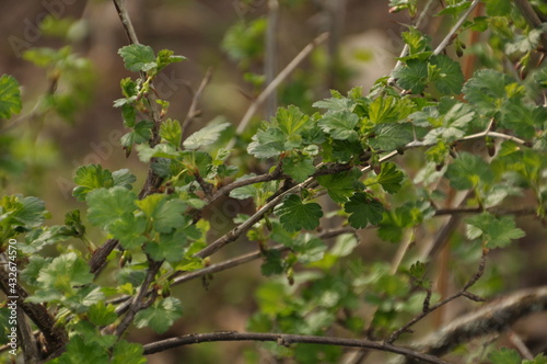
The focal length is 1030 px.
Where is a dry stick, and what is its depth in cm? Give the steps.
Position in the image: (276, 84)
Endpoints: (227, 148), (323, 33)
Span in pixels = √((323 − 227)² + (148 − 33)²) = 150 px
Physical span ≈ 10.1 cm
Distance = focal length × physical span / span in pixels = 1030 × 10.1 / 150 = 69.4 cm
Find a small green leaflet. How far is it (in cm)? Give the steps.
Position in the image: (493, 229)
Endpoints: (467, 225), (524, 235)
Span in pixels = √((524 − 467)² + (235 − 225)²) = 58 px
Physical span ≈ 2.8 cm
Distance = focal length × physical span / span in pixels = 1030 × 2.8 / 58 = 49.7 cm
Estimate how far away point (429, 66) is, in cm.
46.7
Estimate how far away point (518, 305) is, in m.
0.614
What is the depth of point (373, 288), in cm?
61.9
